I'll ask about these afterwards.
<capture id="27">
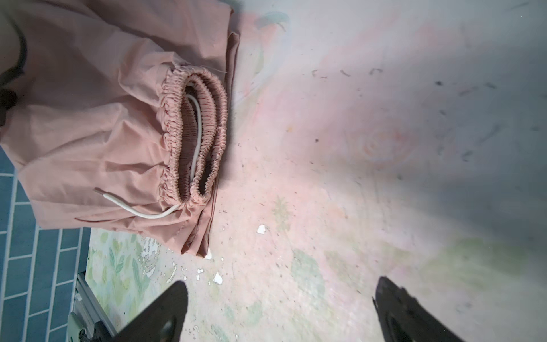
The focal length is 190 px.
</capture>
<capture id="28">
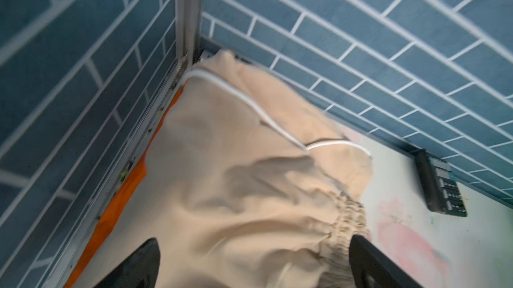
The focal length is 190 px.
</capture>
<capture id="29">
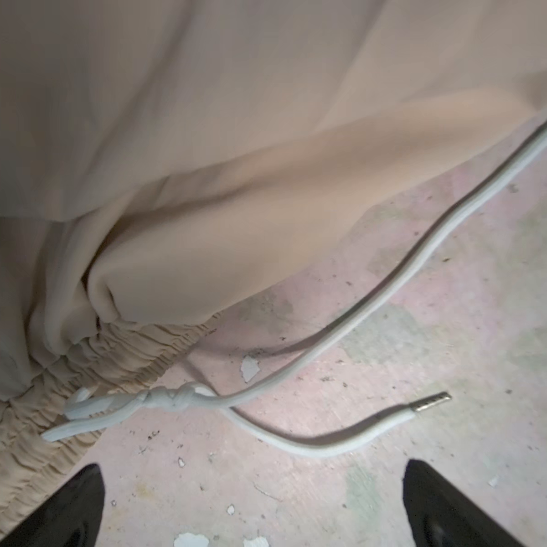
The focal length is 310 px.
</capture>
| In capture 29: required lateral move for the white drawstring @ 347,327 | right |
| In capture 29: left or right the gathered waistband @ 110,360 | left |
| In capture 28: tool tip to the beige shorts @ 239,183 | 11 cm |
